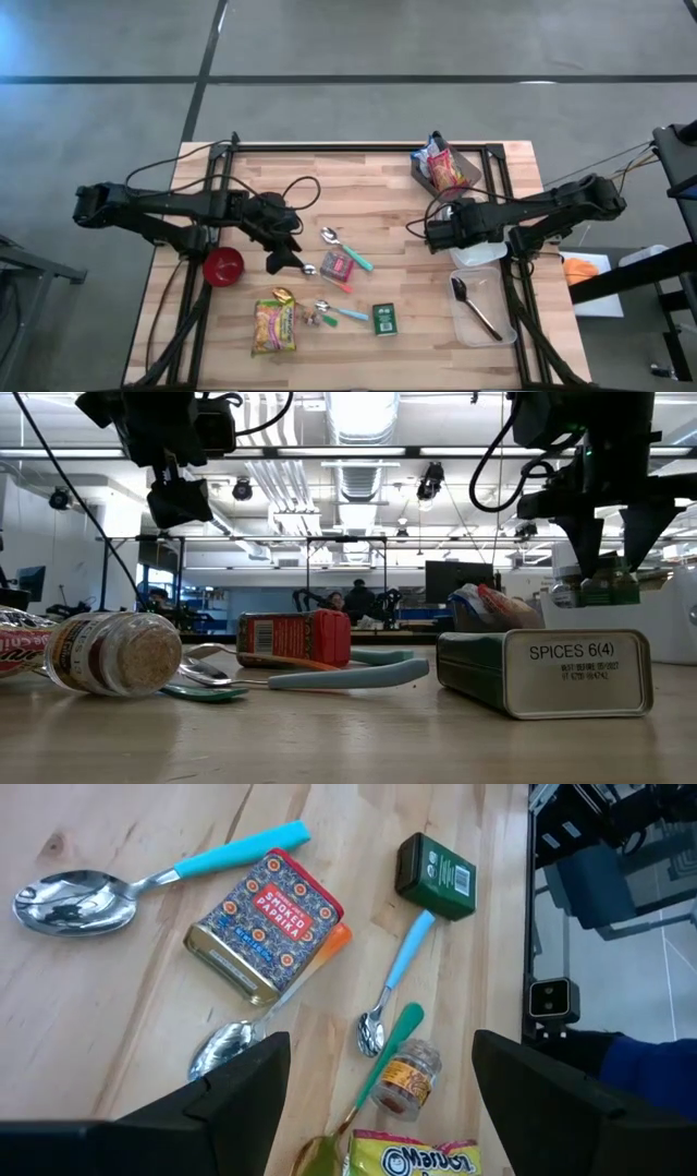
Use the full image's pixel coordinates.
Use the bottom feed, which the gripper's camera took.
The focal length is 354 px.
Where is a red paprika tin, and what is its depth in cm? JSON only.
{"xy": [267, 914], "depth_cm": 21.8}
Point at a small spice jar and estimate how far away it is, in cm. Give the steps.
Position in the image: (403, 1078)
Endpoints: (389, 1113), (427, 1042)
Span in pixels = sqrt((427 - 389)^2 + (1113 - 1042)^2) = 81 px
Physical span: about 6.2 cm
Distance from the camera = focal length * physical span / span in pixels = 354 * 6.2 / 81 = 27.1 cm
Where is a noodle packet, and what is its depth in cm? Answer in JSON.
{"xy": [409, 1158], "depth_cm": 24.5}
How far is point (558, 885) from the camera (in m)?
1.474
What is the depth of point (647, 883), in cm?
154.6
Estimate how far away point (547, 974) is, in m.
2.062
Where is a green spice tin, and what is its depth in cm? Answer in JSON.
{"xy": [436, 877], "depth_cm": 33.5}
